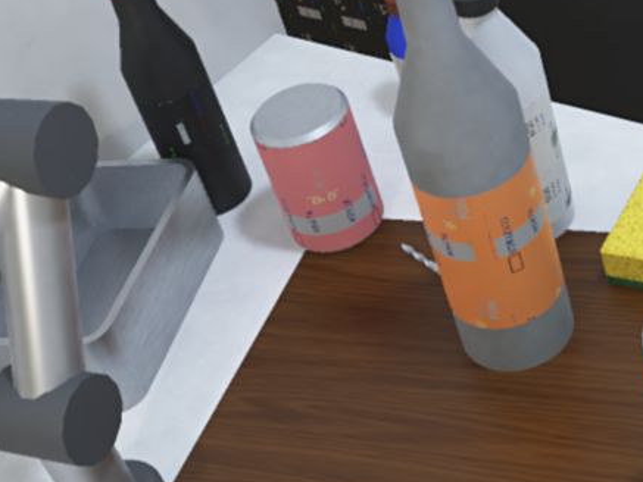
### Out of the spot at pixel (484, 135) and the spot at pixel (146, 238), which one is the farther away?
spot at pixel (146, 238)

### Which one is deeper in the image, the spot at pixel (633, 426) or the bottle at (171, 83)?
bottle at (171, 83)

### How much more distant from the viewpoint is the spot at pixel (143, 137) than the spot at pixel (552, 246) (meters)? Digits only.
0.357

